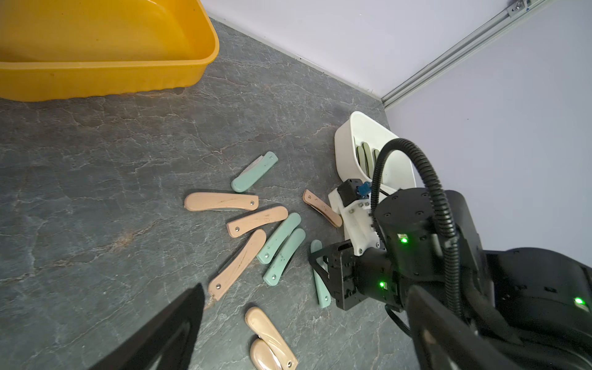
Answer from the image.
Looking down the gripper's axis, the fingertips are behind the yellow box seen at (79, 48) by 22 cm.
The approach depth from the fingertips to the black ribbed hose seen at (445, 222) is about 5 cm.
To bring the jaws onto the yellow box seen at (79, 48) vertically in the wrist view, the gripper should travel 11 cm up.
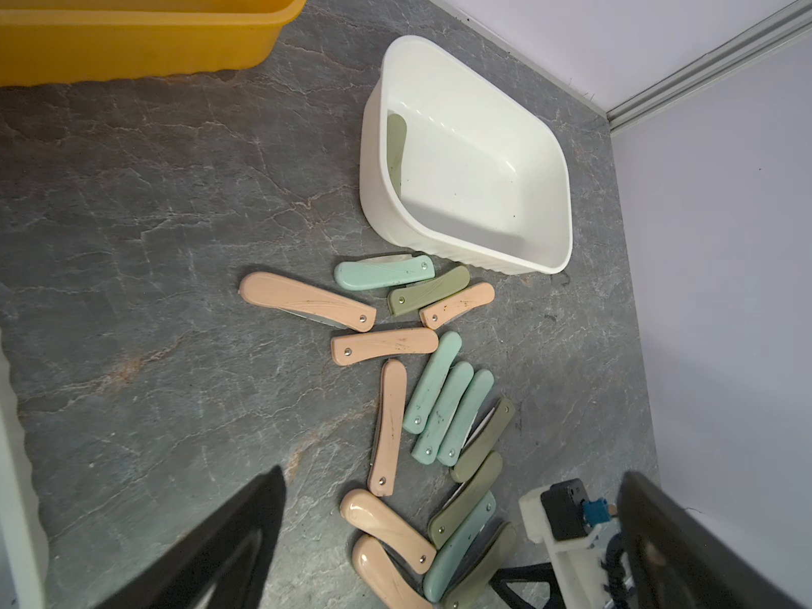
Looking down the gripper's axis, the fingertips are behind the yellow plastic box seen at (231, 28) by 18 cm.
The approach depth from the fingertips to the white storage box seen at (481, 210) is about 34 cm.
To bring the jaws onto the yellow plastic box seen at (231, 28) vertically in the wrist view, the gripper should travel 13 cm up.
